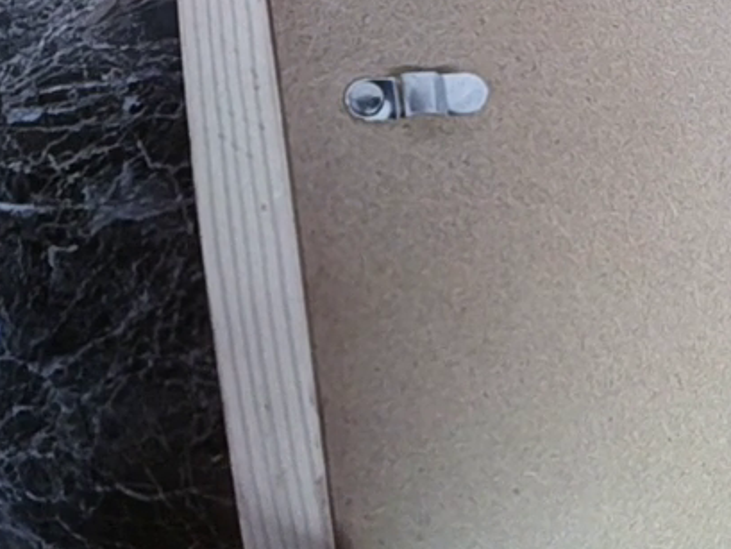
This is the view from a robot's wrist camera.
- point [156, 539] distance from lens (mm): 103
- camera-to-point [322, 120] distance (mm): 103
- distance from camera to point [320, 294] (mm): 101
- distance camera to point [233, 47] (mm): 90
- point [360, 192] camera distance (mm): 103
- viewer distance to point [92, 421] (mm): 101
